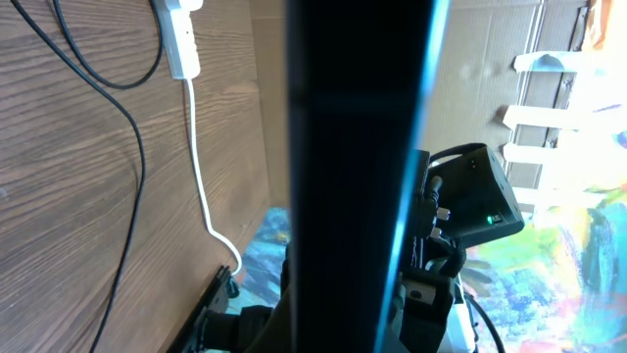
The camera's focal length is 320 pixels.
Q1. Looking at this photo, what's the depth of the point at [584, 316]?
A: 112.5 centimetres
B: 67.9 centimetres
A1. A

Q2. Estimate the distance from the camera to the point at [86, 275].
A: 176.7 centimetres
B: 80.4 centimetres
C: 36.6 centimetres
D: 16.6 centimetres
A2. C

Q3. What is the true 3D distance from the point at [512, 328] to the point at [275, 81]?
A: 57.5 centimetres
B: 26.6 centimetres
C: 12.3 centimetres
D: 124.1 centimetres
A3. D

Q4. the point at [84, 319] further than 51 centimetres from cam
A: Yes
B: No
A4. B

